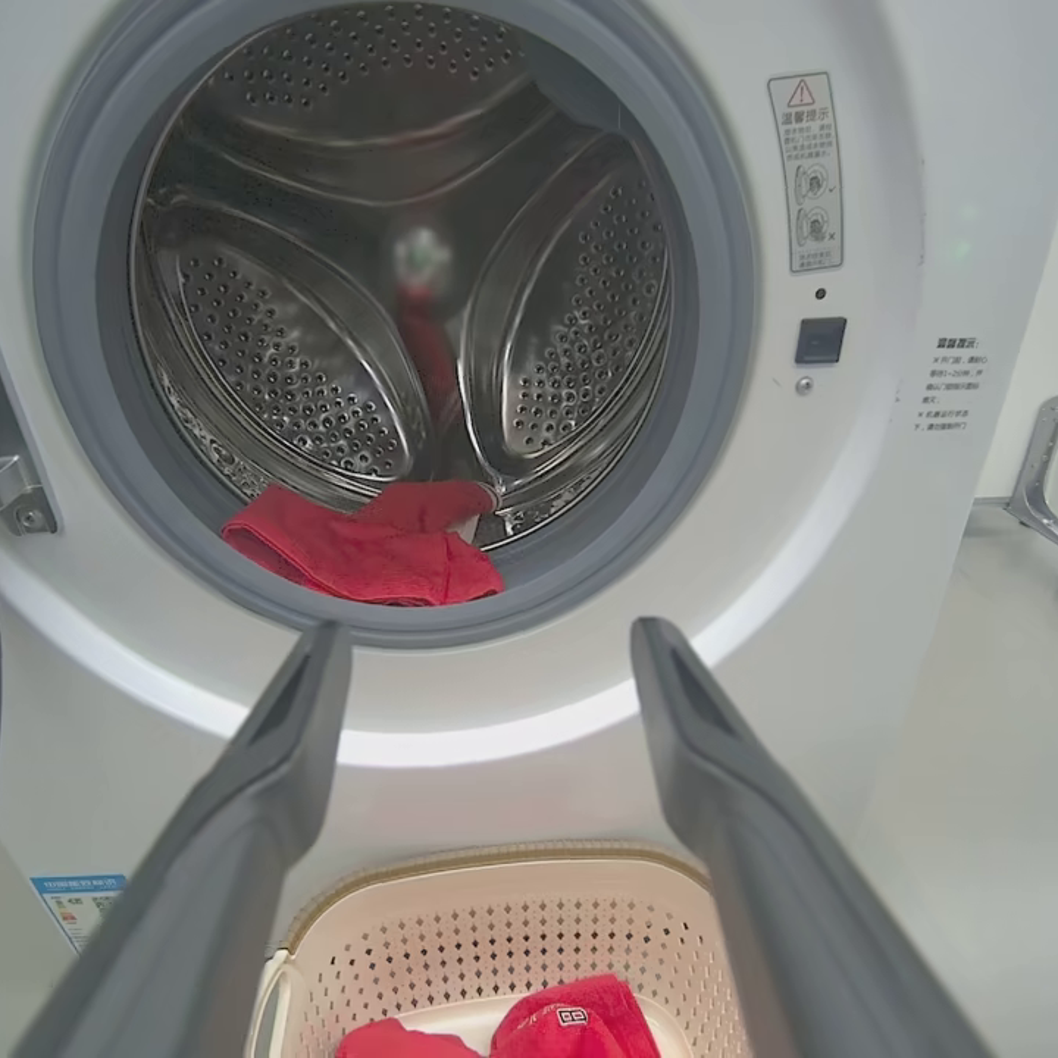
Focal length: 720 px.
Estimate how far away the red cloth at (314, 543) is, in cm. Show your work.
True size ~ 12.8 cm
Endpoints: (229, 543), (470, 543)
Size in the image = 470 - 229 = 241 px
Distance = focal length * true size / size in the image = 720 * 12.8 / 241 = 38.2 cm
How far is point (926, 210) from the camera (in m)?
0.289
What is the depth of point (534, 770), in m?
0.437
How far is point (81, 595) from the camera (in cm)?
36.8
